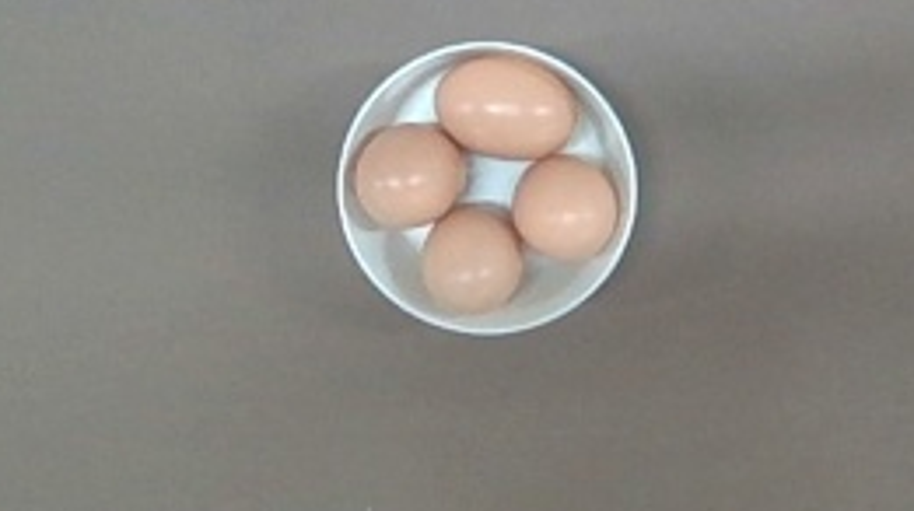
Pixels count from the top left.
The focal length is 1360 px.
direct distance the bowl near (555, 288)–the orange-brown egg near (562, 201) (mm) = 39
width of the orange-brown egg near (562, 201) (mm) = 43
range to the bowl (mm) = 554
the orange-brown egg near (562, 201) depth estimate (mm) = 541
